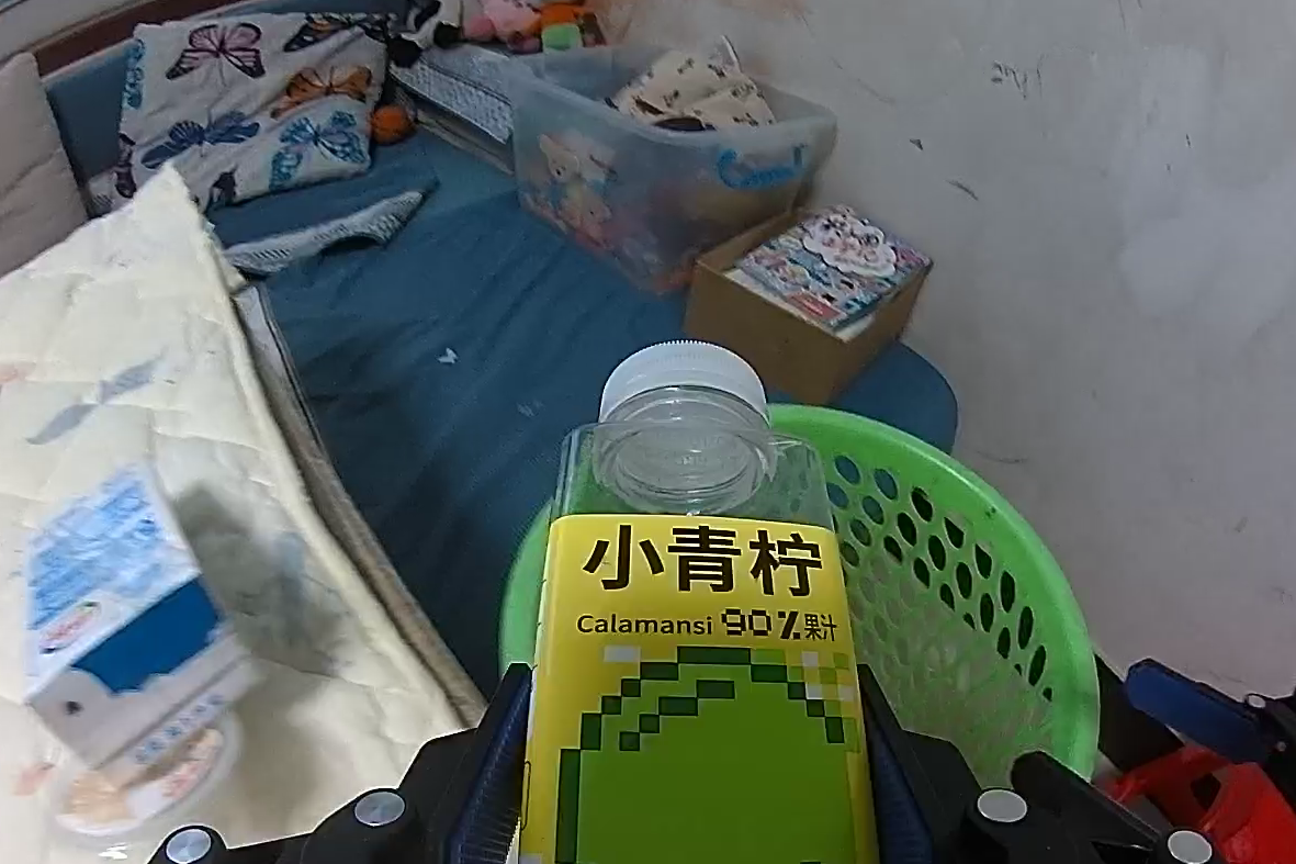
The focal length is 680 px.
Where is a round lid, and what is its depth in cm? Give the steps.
Location: (671, 363)
Edge pixels: (607, 380), (758, 376)
Size in pixels = √((758 − 607)² + (380 − 376)²) = 151 px
Actual size ≈ 3.4 cm
Depth = focal length × actual size ÷ size in pixels = 680 × 3.4 ÷ 151 = 15.3 cm
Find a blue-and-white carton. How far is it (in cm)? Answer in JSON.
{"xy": [134, 655], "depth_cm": 12.2}
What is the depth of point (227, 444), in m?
0.242
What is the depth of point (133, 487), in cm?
16.9
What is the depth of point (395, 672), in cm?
19.7
